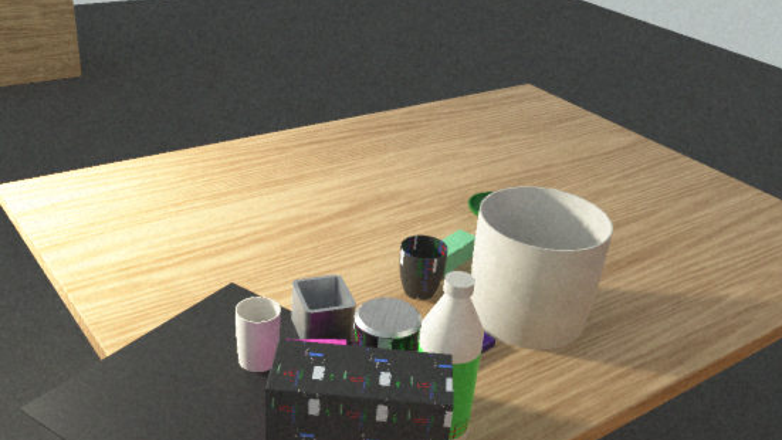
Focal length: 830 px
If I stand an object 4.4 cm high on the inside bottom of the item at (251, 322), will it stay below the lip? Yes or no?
yes

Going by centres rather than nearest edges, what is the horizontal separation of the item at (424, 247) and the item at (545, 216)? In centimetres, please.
15.0

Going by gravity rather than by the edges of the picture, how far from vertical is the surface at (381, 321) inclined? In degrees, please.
90

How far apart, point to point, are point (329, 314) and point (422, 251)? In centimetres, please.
20.4

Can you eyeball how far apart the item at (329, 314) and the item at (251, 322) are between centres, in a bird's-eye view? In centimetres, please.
10.1

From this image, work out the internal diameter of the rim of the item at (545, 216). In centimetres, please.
16.3

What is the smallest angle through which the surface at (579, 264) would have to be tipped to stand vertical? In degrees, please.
0

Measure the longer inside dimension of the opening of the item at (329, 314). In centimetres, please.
6.4

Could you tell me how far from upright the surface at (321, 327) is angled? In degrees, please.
0

